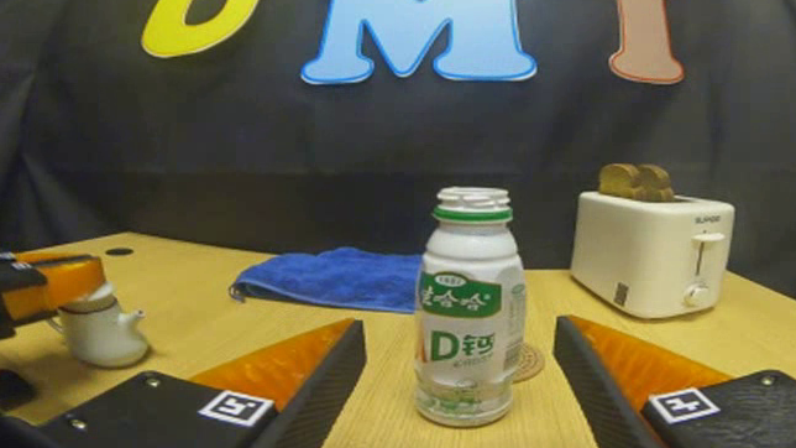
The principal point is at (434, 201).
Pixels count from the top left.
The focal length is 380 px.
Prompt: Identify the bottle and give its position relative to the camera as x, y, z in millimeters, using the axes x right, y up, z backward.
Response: (17, -41, -183)

